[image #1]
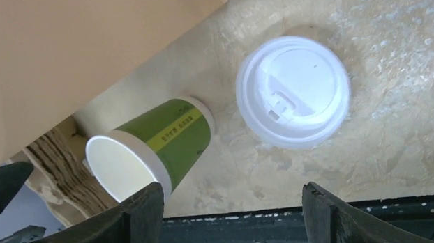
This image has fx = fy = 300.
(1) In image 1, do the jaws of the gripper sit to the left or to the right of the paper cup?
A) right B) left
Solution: A) right
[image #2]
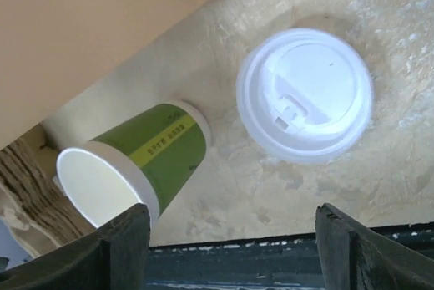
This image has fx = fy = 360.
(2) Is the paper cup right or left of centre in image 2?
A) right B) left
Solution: B) left
